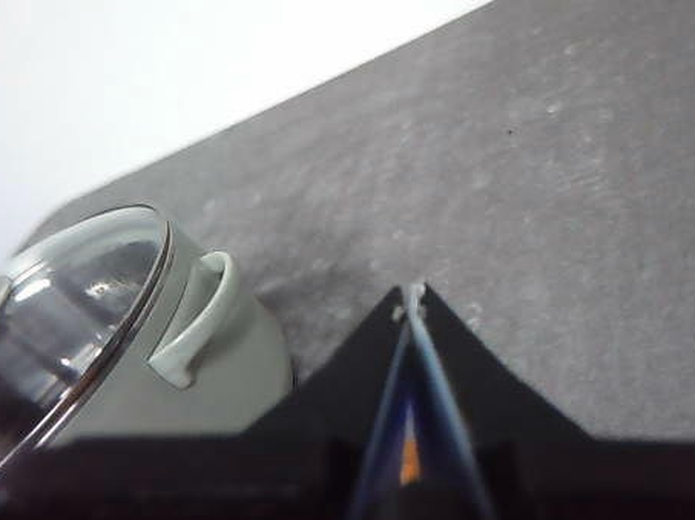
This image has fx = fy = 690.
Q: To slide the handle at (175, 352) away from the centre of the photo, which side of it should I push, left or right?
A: right
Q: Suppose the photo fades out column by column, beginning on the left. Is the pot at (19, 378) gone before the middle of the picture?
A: yes
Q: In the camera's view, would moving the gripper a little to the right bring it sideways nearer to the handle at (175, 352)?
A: no
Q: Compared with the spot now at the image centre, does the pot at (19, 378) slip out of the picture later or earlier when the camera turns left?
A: later
